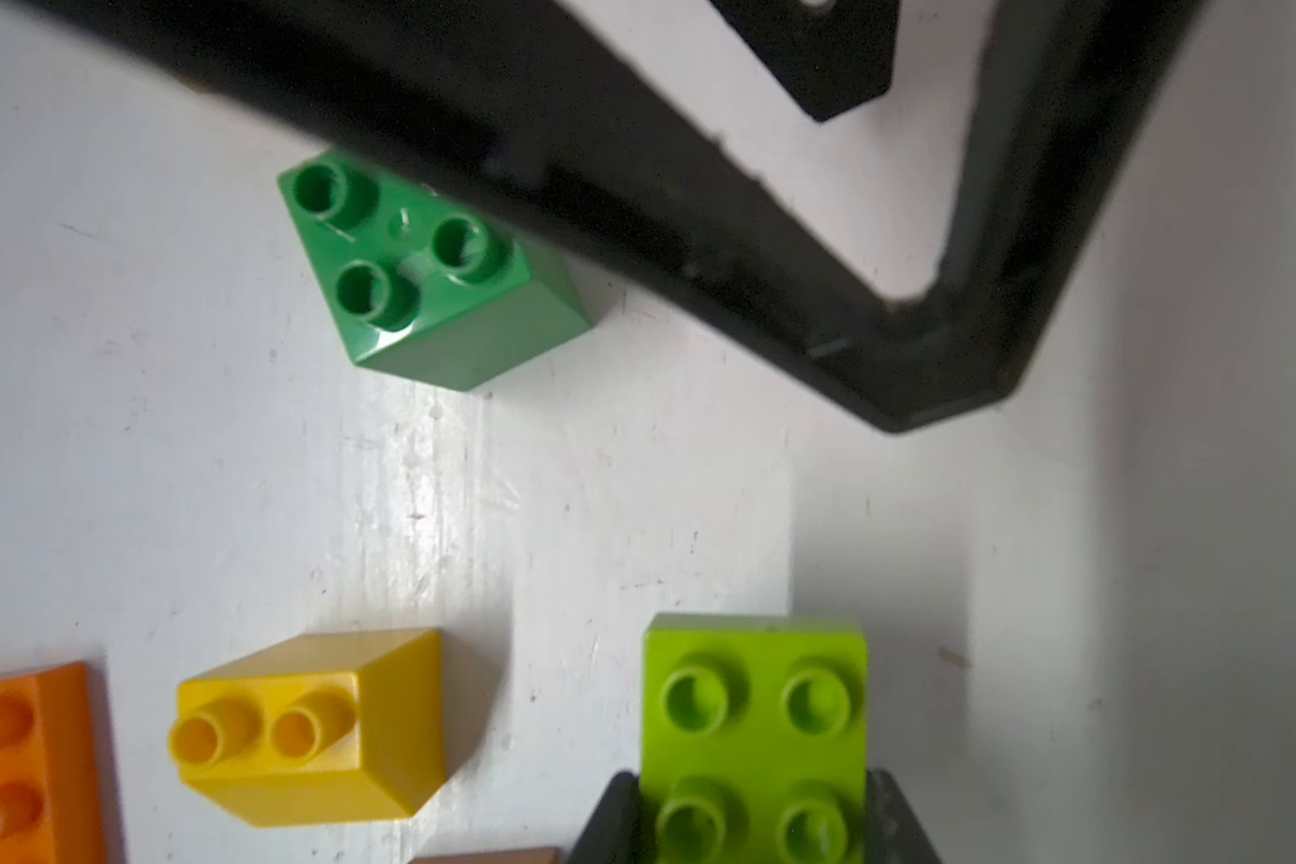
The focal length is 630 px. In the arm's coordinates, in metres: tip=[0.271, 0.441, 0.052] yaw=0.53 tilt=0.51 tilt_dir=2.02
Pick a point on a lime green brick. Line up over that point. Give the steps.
Lime green brick: at (752, 714)
Spot straight below the gripper: (747, 803)
Error right in the image ≈ 0.001 m
Error up in the image ≈ 0.017 m
Image right, in the arm's axes = (cos(yaw), sin(yaw)) = (cos(0.53), sin(0.53)) = (0.863, 0.506)
Image up, in the arm's axes = (-sin(yaw), cos(yaw)) = (-0.506, 0.863)
Move = error right * image right + error up * image up = 0.001 * (0.863, 0.506) + 0.017 * (-0.506, 0.863) = (-0.008, 0.015) m
Target = tip + move = (0.271, 0.441) + (-0.008, 0.015) = (0.263, 0.456) m
Distance to move = sqrt((-0.008)^2 + 0.015^2) = 0.017 m
Lined up already (within 0.02 m)? 0.017 < 0.02, so yes
